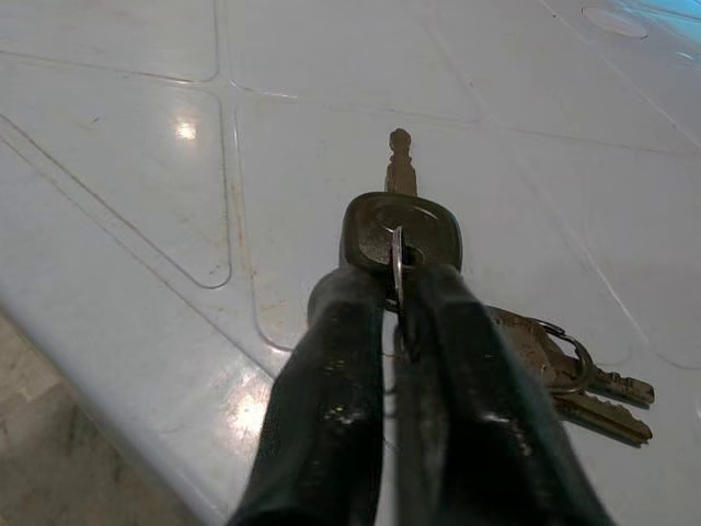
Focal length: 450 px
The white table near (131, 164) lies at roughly 13.0 centimetres from the camera.
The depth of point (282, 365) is 9.9 centimetres.
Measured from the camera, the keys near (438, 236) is 12.6 centimetres away.
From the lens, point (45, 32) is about 16.6 centimetres away.
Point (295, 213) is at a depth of 12.9 centimetres.
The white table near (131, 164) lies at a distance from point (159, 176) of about 1.0 centimetres.
